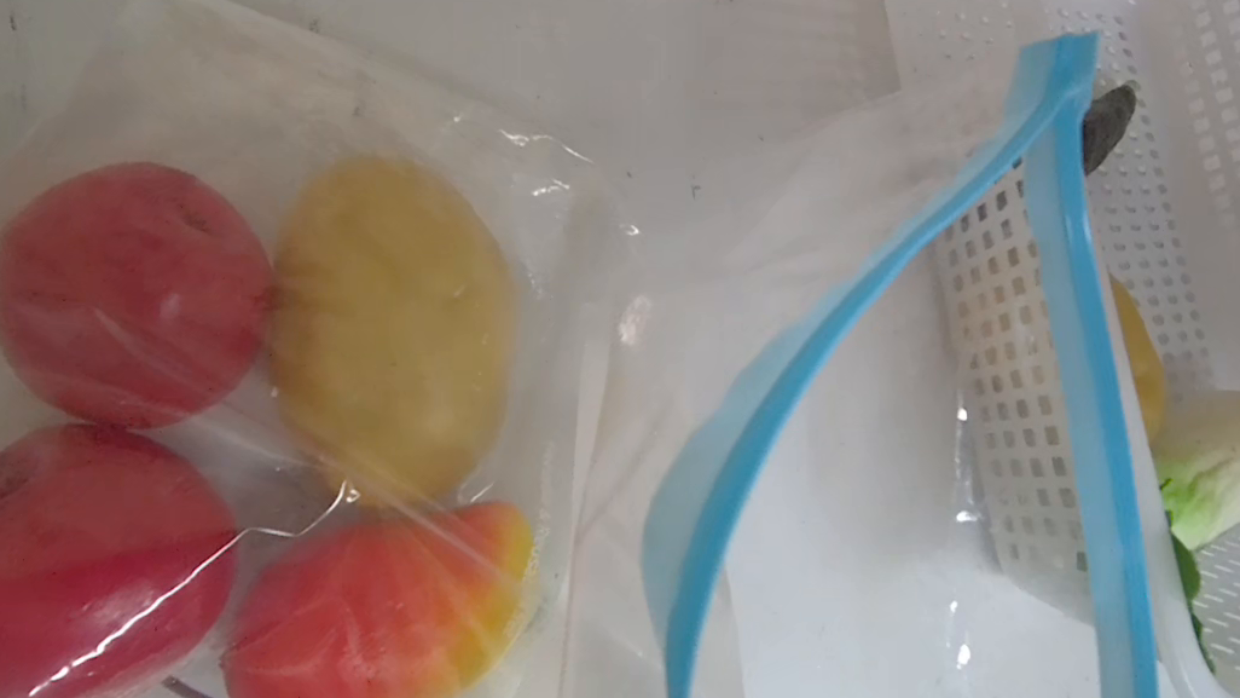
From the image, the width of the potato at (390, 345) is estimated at 6.6 centimetres.
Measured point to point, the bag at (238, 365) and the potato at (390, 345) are 3.7 centimetres apart.
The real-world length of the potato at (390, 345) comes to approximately 9.3 centimetres.
